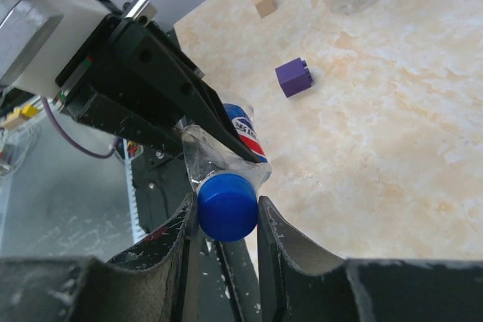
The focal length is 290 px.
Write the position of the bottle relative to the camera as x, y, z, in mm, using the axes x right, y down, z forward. (-6, 7, 143)
